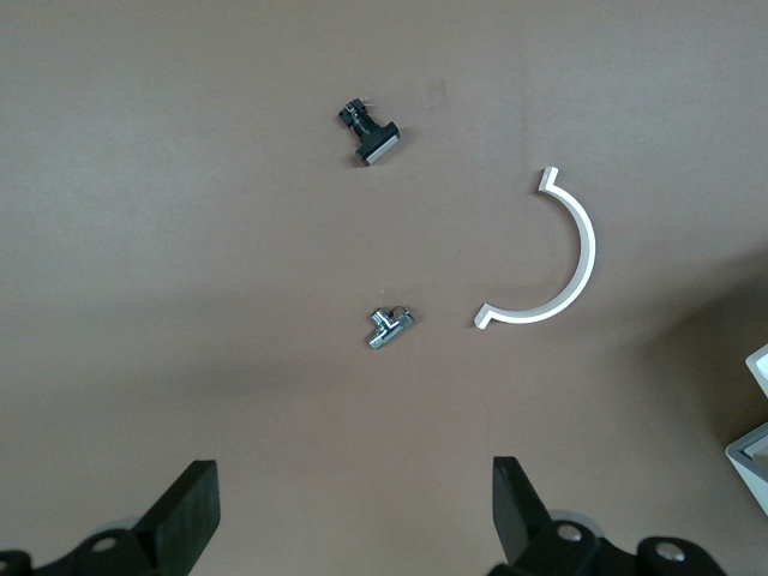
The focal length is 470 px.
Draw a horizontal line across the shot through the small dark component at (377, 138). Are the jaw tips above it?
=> Nope.
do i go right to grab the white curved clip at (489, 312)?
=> Yep
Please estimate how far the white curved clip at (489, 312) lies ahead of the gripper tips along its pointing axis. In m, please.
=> The white curved clip at (489, 312) is 0.367 metres ahead.
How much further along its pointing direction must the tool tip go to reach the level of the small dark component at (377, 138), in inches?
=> Something like 13.1 inches.
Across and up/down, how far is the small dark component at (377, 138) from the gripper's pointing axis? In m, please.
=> The sideways and vertical offset from the gripper's axis to the small dark component at (377, 138) is 0.001 metres left and 0.193 metres up.
